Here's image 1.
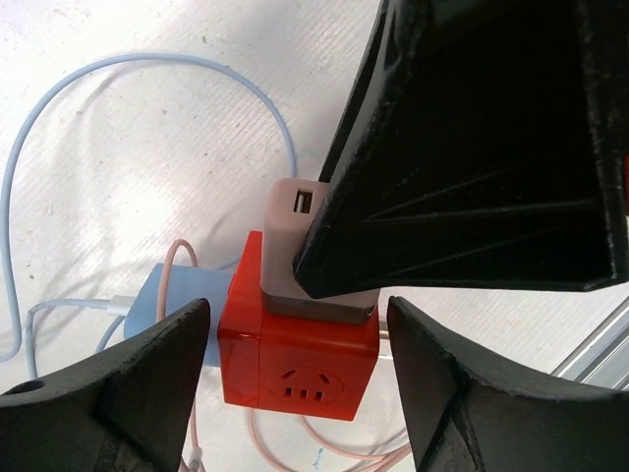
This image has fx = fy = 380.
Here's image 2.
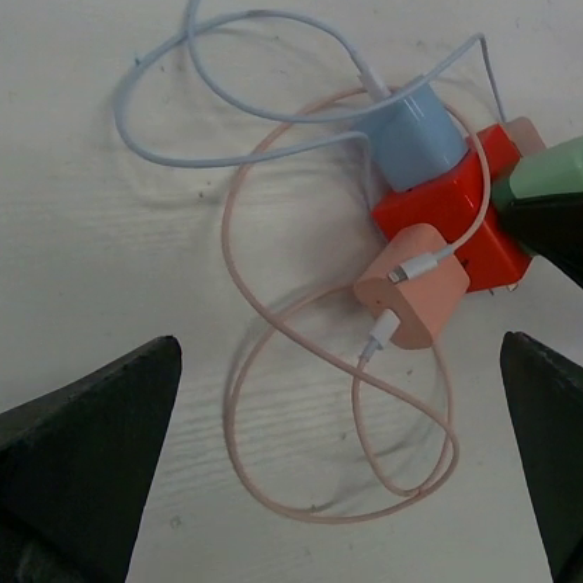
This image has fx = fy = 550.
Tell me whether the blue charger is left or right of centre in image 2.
right
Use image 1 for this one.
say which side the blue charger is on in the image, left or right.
left
